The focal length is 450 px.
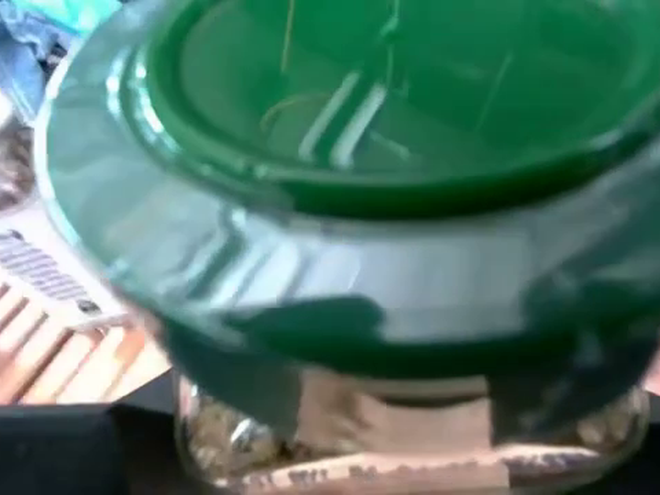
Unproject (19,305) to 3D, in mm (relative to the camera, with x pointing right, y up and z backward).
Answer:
(-179, -34, -252)

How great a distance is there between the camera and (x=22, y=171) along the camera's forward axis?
15.3 cm

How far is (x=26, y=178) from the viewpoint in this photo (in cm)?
15.4

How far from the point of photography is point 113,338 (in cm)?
20.8

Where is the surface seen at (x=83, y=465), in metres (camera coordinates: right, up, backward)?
(-0.020, -0.018, -0.036)

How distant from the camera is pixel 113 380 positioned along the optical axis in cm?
19.1

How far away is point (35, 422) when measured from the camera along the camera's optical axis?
3.6 cm

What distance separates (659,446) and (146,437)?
5.0 centimetres

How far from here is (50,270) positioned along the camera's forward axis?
17.3 cm

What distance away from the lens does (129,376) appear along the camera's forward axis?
18.9 cm

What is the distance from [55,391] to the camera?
7.75 inches

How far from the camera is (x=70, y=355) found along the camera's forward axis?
0.210 m

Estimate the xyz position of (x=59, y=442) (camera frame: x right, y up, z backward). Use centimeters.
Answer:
(-2.2, -1.6, -3.5)
